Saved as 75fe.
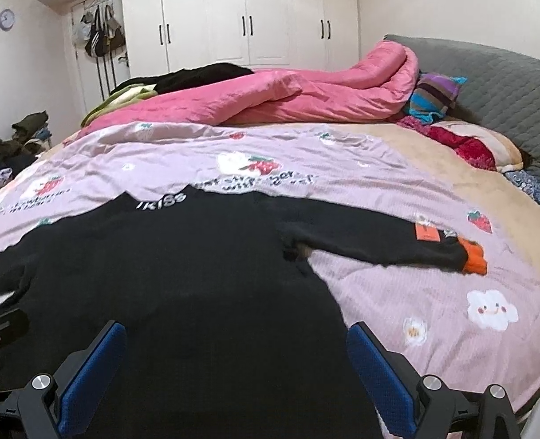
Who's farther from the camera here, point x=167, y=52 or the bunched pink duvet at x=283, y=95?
point x=167, y=52
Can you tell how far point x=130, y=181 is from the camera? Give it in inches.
22 inches
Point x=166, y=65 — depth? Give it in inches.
89 inches
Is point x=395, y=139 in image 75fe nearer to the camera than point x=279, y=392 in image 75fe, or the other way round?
point x=279, y=392 in image 75fe
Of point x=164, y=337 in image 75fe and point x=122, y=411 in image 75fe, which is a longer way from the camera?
point x=164, y=337 in image 75fe
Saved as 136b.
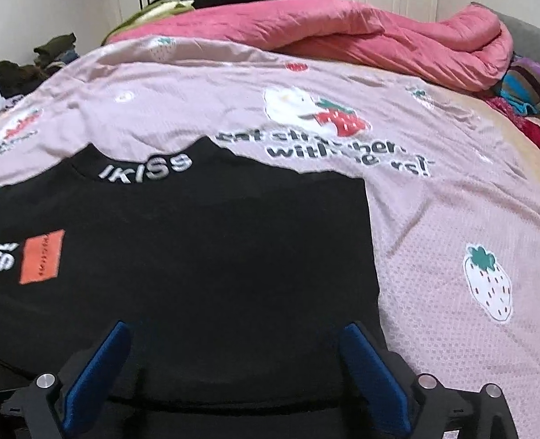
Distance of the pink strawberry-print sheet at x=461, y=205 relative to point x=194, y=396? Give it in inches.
11 inches
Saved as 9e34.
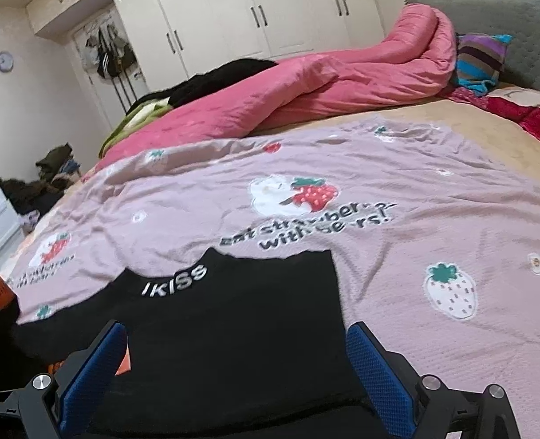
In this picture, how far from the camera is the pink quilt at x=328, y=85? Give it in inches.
35 inches
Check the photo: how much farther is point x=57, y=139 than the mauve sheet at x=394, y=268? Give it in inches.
69 inches
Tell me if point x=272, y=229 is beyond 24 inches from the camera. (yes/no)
no
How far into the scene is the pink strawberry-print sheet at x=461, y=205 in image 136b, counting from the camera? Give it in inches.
9 inches
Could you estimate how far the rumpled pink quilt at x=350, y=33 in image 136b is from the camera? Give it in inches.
27 inches
